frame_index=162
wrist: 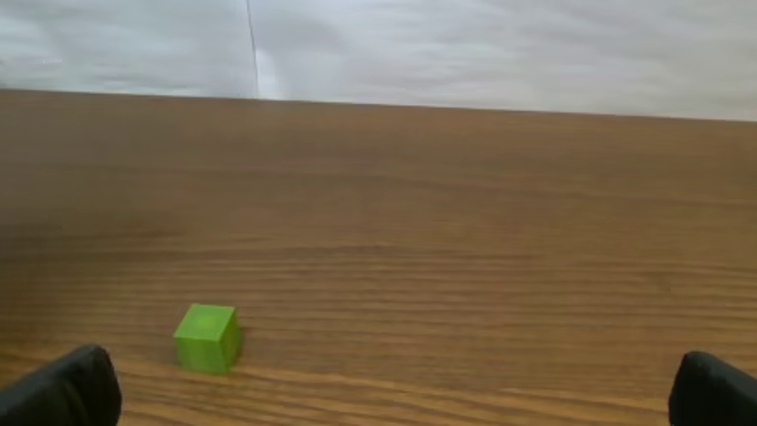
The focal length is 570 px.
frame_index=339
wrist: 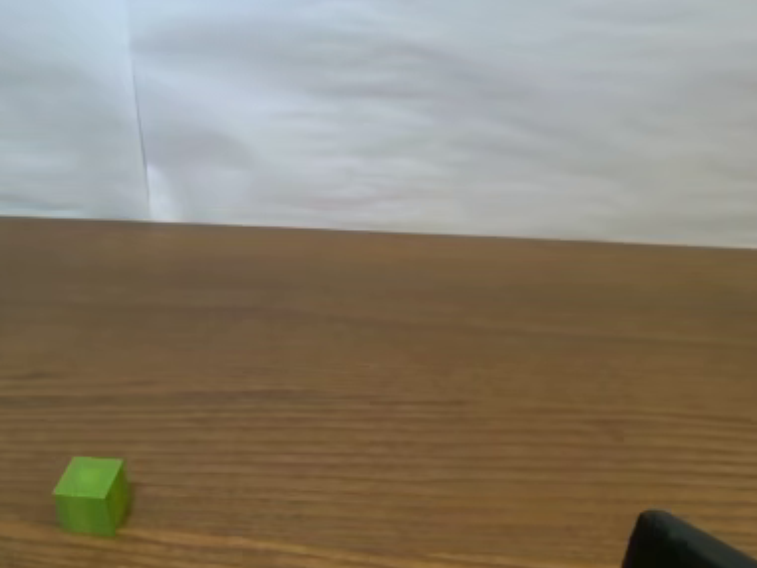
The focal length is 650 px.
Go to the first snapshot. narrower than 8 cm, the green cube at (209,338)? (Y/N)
Y

